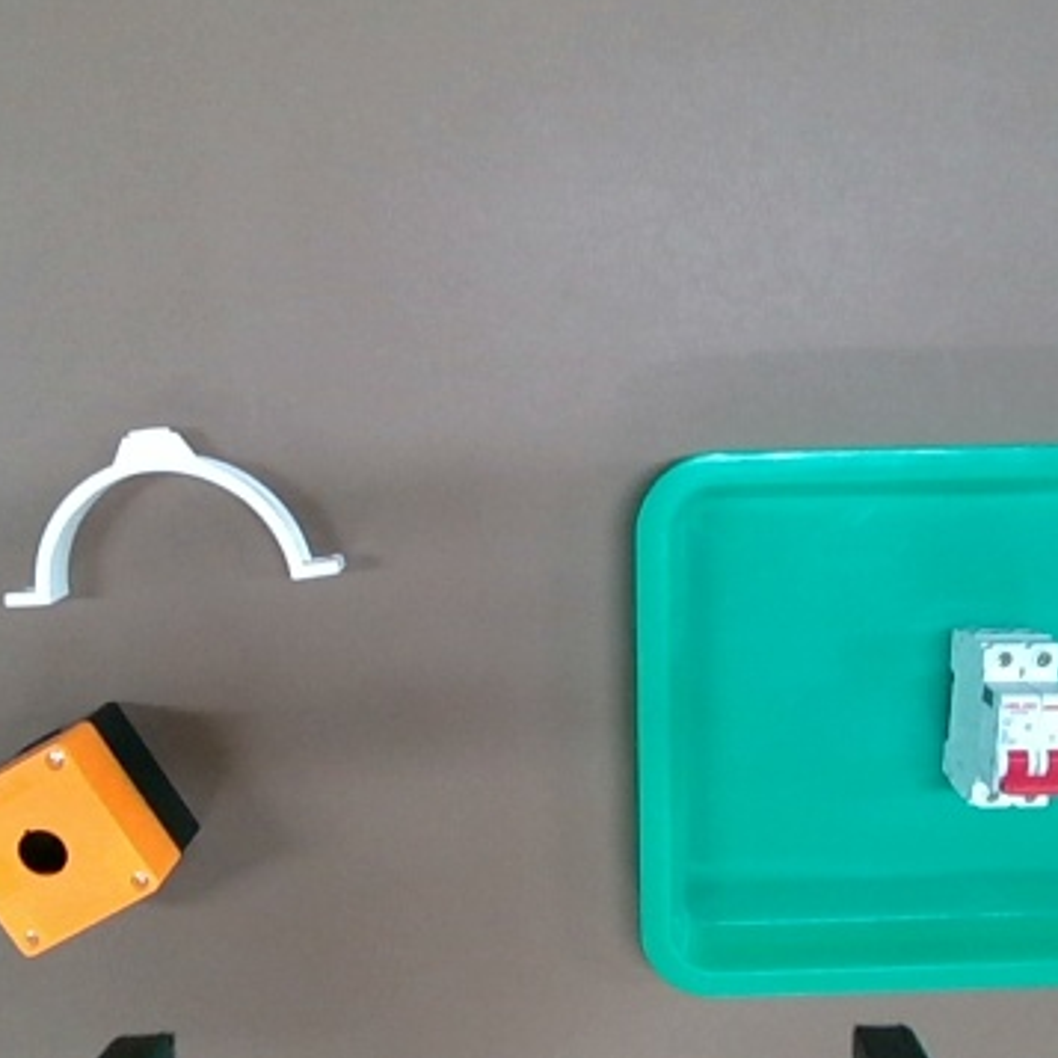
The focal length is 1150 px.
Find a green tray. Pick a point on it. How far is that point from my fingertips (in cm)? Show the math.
Where the fingertips would meet: pixel (515, 1050), depth ≈ 16.4 cm
Green tray: pixel (822, 899), depth ≈ 57.6 cm
Ahead = object depth - fingertip depth = 57.6 - 16.4 = 41.2 cm
Right of the fingertips ≈ 12.7 cm
Down from the fingertips ≈ 7.4 cm
Total distance = √(ahead² + right² + down²) = √(41.2² + 12.7² + 7.4²) = 43.7 cm
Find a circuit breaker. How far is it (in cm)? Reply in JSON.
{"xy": [1015, 721], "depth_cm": 48.8}
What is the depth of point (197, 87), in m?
0.48
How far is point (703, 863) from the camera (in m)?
0.57
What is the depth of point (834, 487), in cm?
52.1
